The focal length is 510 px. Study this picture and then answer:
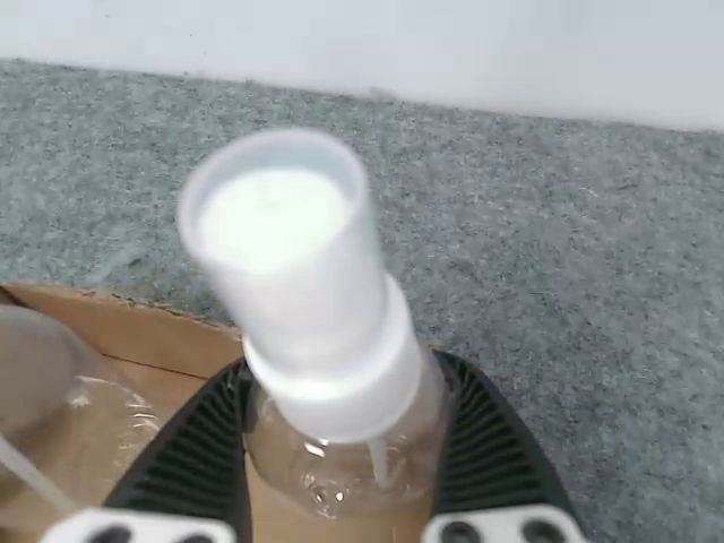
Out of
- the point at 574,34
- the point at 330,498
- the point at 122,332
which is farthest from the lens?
the point at 574,34

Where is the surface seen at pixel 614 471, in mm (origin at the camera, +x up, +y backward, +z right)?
(-77, -198, 94)

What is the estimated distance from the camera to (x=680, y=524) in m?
0.188

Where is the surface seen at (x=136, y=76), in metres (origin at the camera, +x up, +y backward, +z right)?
(0.123, -0.321, -0.148)

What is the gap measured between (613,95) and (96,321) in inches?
11.10

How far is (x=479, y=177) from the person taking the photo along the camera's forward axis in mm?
285

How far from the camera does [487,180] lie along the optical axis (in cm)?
28.4

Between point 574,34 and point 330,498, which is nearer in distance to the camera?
point 330,498

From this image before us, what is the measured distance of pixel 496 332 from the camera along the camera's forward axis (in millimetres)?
230

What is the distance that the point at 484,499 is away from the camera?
0.086 metres

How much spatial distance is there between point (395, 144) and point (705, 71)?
16.8 centimetres

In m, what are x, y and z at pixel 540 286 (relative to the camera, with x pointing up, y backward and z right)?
(-0.007, -0.242, 0.080)

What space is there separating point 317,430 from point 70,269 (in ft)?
0.659

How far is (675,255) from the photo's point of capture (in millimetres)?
246

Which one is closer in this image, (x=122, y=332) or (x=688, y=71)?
(x=122, y=332)

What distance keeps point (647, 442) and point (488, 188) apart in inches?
5.71

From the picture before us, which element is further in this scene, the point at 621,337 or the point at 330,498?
the point at 621,337

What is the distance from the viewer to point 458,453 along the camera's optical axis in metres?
0.097

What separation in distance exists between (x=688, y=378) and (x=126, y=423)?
23.2 centimetres

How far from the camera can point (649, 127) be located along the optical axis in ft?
0.972

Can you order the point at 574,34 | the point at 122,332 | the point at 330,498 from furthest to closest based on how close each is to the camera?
the point at 574,34, the point at 122,332, the point at 330,498

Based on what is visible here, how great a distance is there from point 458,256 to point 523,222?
0.040 metres

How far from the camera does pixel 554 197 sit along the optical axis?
27.1 centimetres
